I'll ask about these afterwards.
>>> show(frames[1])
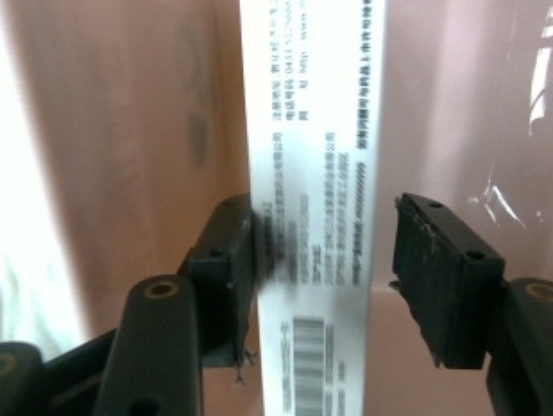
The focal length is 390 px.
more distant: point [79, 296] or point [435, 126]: Point [79, 296]
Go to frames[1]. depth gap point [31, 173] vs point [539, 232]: 5.2 centimetres
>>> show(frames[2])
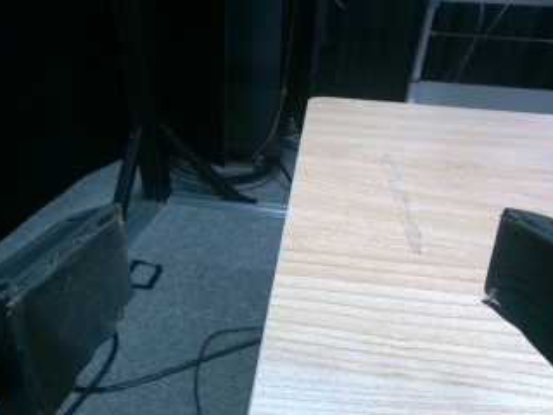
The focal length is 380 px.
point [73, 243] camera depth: 7.2 centimetres
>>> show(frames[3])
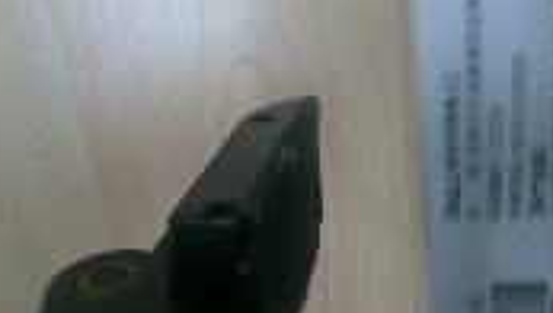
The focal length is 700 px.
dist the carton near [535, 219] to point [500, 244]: 0.6 centimetres
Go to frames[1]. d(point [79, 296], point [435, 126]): 23.9 centimetres
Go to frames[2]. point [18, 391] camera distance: 6.0 centimetres
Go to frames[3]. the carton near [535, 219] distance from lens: 8.5 centimetres
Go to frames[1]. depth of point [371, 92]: 7.3 centimetres
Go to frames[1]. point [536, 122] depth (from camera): 15.9 centimetres
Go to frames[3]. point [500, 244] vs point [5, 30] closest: Point [500, 244]
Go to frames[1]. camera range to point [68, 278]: 25.8 centimetres
